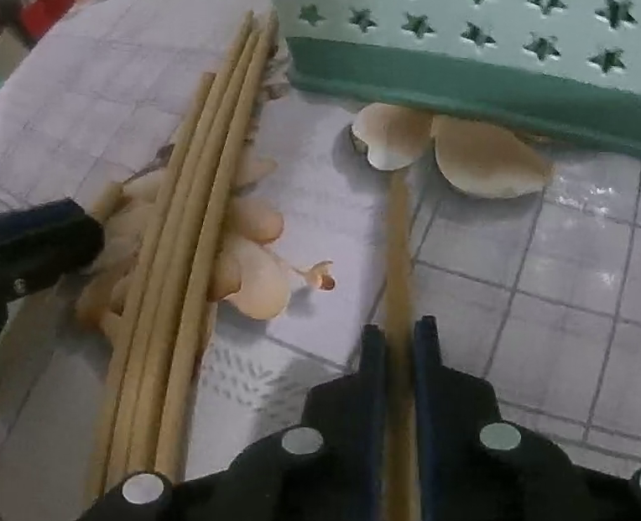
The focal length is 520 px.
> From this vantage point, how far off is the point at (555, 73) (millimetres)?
128
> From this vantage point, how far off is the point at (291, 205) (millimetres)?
162
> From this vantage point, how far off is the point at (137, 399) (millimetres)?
140
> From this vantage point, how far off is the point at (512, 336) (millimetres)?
125
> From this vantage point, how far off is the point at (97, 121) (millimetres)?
209
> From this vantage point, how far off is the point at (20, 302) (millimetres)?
173
